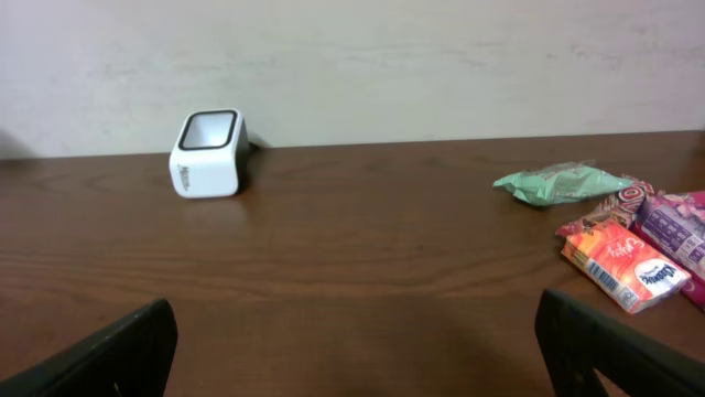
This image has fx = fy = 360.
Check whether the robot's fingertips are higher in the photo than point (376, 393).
Yes.
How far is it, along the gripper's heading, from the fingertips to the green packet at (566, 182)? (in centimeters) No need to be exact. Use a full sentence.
Ignoring sideways offset, the green packet at (566, 182) is ahead of the fingertips along the gripper's pointing direction by 30 centimeters.
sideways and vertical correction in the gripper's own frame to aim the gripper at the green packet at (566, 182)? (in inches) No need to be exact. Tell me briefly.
Go 10 inches right and 3 inches down.
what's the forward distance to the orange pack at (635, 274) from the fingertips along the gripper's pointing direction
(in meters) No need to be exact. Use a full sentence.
The along-axis distance from the fingertips to the orange pack at (635, 274) works out to 0.17 meters.
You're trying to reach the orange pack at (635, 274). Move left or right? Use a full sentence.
Relative to the gripper, the orange pack at (635, 274) is on the right.
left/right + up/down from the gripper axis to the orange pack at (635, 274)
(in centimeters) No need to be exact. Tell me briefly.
It's 23 centimeters right and 11 centimeters down.
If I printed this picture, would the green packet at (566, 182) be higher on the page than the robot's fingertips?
Yes.
